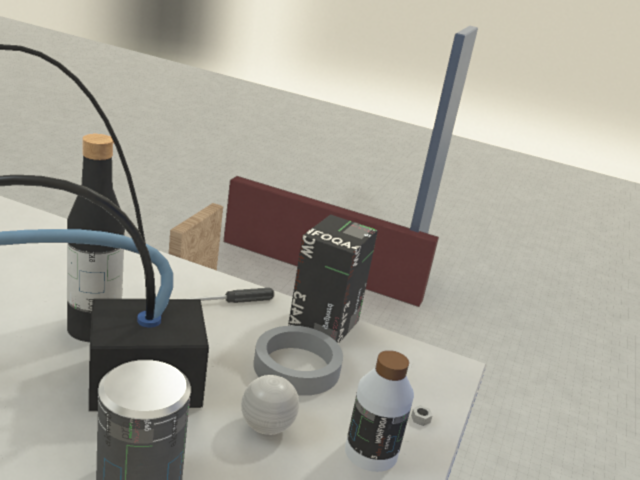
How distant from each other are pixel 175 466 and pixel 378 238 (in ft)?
7.49

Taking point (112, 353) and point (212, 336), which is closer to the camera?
point (112, 353)

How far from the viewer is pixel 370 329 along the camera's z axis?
0.94 meters

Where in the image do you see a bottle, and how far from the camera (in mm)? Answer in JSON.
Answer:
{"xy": [90, 260], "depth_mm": 774}

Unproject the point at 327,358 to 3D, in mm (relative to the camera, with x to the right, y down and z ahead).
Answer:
(9, 138, 851)

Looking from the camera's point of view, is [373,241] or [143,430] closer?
[143,430]

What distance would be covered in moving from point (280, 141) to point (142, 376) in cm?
391.1

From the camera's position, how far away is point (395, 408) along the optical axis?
26.55 inches

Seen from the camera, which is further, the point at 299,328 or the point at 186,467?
the point at 299,328

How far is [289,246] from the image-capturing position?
9.946 feet

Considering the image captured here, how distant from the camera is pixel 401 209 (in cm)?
378.8

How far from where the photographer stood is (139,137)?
13.583 ft

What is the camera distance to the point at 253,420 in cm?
70.5

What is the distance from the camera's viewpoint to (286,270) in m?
3.02

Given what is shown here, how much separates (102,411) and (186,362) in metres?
0.14

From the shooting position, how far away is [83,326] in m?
0.81

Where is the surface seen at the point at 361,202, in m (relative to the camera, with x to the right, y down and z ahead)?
(0.215, -0.195, 3.789)

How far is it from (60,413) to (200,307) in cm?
17.1
